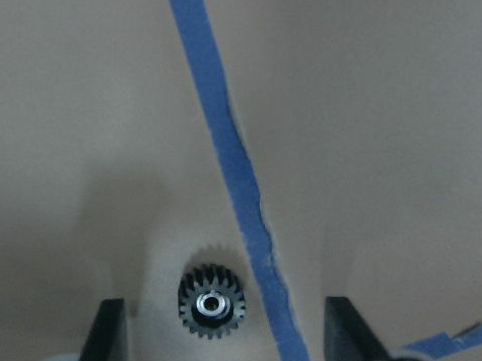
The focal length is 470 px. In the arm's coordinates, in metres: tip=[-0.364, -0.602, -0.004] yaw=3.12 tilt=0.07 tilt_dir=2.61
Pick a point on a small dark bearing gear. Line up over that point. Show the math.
Small dark bearing gear: at (210, 293)
Where the gripper would land: (223, 319)
Gap right in the image ≈ -0.004 m
Gap up in the image ≈ 0.011 m
Image right, in the arm's axes = (cos(yaw), sin(yaw)) = (cos(3.12), sin(3.12)) = (-1.000, 0.022)
Image up, in the arm's axes = (-sin(yaw), cos(yaw)) = (-0.022, -1.000)
Move = gap right × image right + gap up × image up = -0.004 × (-1.000, 0.022) + 0.011 × (-0.022, -1.000) = (0.004, -0.011) m
Target = tip + move = (-0.364, -0.602) + (0.004, -0.011) = (-0.360, -0.613) m
Length of the move = √(0.004² + (-0.011)²) = 0.012 m
Lined up to begin with (within 0.02 m)? 0.012 < 0.02, so yes
